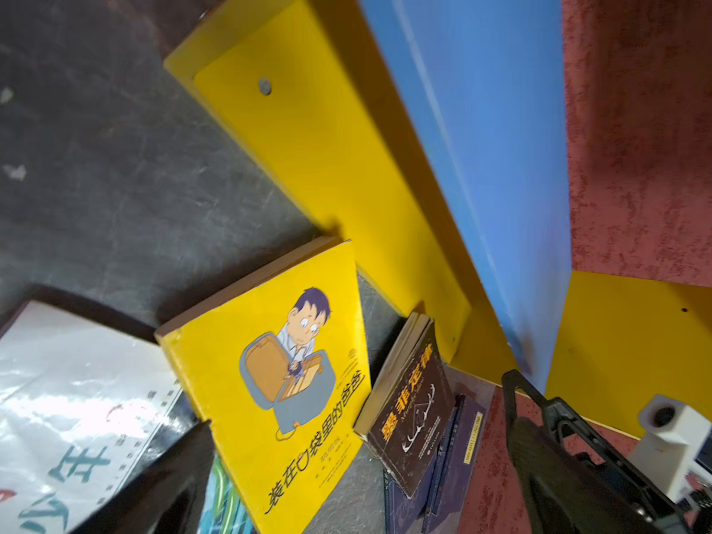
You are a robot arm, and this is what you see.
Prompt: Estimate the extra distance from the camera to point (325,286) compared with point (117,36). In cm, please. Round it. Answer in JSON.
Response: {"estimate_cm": 9}

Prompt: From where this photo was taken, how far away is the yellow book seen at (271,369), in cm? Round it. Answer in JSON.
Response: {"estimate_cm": 22}

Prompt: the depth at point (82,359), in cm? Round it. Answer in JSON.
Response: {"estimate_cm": 15}

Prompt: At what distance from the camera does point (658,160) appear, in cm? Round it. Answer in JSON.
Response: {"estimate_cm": 43}

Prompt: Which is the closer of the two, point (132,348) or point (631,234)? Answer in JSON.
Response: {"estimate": "point (132,348)"}

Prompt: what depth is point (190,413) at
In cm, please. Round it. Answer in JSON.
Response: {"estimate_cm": 20}

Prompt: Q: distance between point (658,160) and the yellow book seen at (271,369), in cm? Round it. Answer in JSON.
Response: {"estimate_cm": 59}

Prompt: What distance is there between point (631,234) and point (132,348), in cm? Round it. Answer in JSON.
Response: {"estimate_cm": 77}

